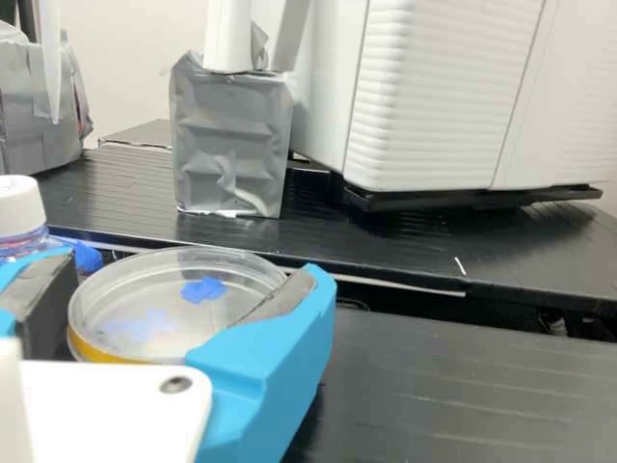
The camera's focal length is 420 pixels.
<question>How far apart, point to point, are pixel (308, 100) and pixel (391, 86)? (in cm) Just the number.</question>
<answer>11.2</answer>
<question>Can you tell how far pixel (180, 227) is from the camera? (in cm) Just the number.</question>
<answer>32.4</answer>
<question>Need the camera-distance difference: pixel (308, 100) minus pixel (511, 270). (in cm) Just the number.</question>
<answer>8.5</answer>
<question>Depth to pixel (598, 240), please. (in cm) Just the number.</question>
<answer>37.8</answer>
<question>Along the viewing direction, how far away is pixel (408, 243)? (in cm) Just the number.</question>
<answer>33.2</answer>
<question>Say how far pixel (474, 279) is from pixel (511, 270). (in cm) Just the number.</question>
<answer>3.7</answer>
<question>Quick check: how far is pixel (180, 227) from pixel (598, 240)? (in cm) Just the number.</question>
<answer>35.9</answer>
